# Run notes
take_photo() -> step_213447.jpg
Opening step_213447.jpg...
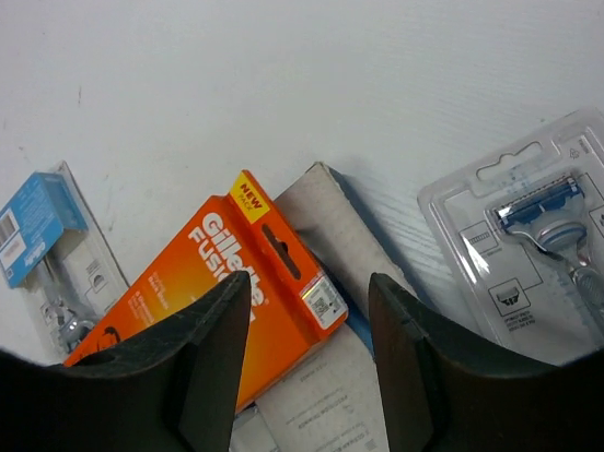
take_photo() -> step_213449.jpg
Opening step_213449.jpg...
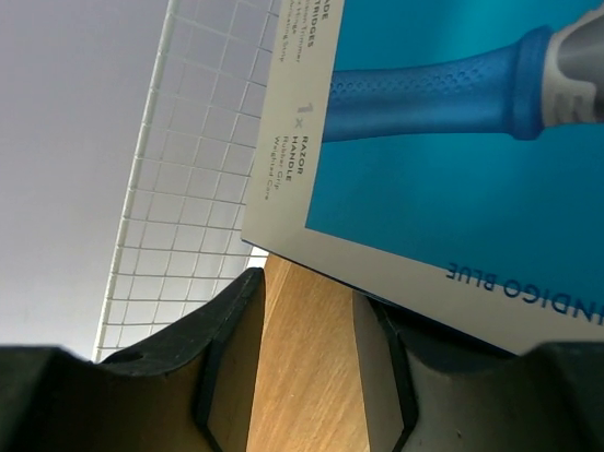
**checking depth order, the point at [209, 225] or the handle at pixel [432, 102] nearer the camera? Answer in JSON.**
{"value": "handle at pixel [432, 102]"}

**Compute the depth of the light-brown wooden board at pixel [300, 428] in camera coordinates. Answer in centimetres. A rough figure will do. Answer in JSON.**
{"value_cm": 18}

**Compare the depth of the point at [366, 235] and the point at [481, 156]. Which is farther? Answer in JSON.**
{"value": "point at [366, 235]"}

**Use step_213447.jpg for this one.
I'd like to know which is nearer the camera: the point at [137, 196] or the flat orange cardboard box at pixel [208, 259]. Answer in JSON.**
{"value": "flat orange cardboard box at pixel [208, 259]"}

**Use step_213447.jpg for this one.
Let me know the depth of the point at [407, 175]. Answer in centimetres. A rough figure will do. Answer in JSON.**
{"value_cm": 26}

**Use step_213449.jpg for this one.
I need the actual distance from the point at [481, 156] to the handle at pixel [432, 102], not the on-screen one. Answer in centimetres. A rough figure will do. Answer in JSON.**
{"value_cm": 2}

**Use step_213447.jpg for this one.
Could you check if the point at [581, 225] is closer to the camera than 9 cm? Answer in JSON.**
{"value": false}

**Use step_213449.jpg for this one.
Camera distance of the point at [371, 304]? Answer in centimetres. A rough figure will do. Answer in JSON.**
{"value_cm": 11}

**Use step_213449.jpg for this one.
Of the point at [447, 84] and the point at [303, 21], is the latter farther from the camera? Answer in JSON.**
{"value": true}

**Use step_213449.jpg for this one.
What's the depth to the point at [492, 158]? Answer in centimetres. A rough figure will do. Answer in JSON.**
{"value_cm": 8}

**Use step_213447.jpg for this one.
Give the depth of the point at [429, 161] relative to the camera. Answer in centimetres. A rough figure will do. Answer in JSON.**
{"value_cm": 25}

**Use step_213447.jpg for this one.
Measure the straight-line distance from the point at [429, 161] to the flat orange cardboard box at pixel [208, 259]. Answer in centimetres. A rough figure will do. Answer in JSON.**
{"value_cm": 14}

